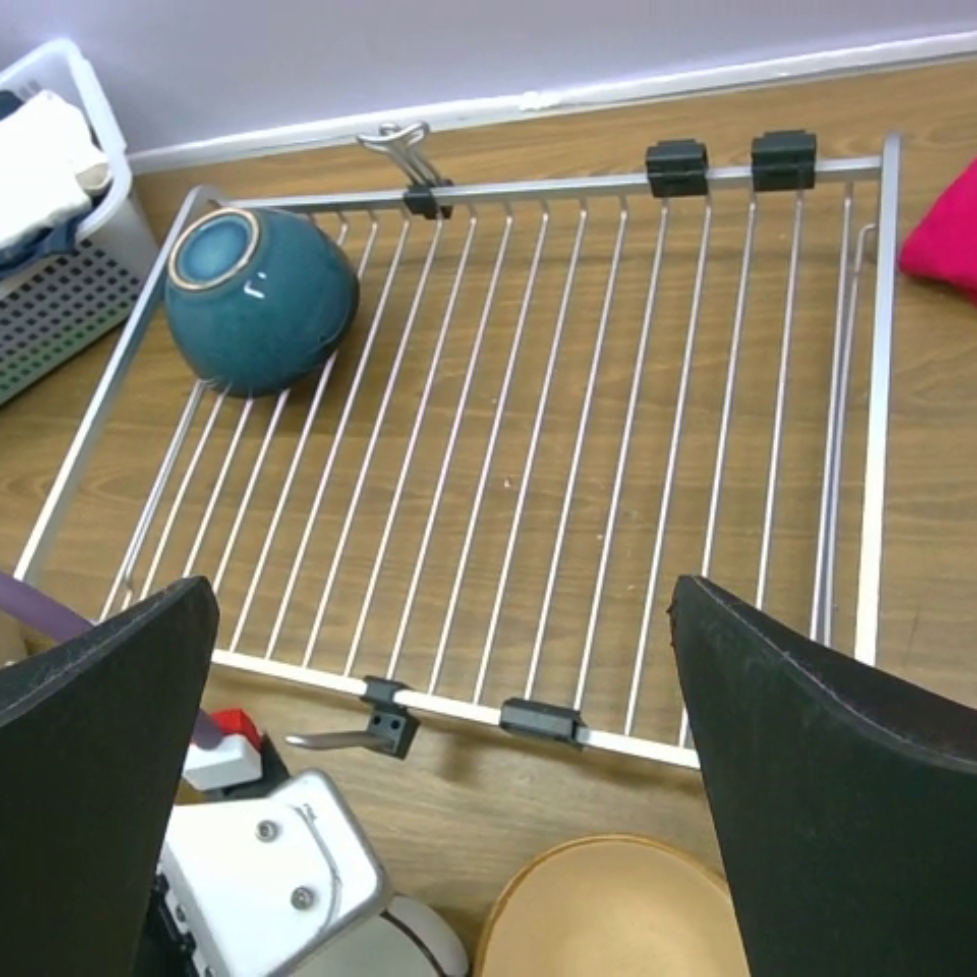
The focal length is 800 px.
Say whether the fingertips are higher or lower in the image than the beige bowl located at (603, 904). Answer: higher
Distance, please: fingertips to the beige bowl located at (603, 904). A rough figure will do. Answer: 25 cm
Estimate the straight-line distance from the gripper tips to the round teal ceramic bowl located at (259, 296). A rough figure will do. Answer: 35 cm
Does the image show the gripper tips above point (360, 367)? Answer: no
